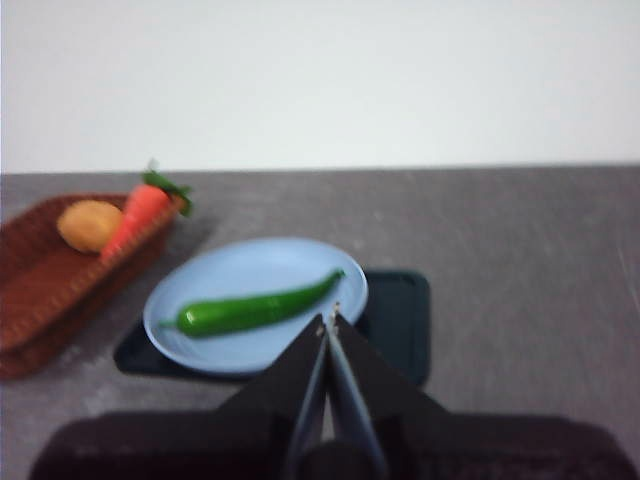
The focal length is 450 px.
Depth-wise, point (256,126) exceeds point (86,424) by 697 millimetres.
The depth of the plate seen at (231,275) is 480 millimetres.
Comparing point (143,134) and point (404,314), the more distant object is point (143,134).
The camera's distance to point (503,195) is greater than its distance to point (224,344) by 232 millimetres.
The picture puts point (73,132) at a depth of 813 millimetres.
From the plate seen at (231,275) to point (86,424) it is 429 millimetres.
